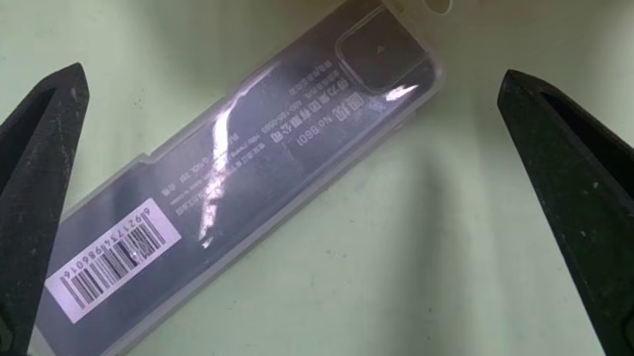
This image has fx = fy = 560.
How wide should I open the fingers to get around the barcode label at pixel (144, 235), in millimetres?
Roughly 13 millimetres.
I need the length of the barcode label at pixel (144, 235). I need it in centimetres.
Roughly 3.4 centimetres.
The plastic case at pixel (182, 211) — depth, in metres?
Roughly 0.143 metres.
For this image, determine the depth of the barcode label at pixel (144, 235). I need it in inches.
Roughly 5.6 inches.
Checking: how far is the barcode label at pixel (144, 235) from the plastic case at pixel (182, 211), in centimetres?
Roughly 1.1 centimetres.
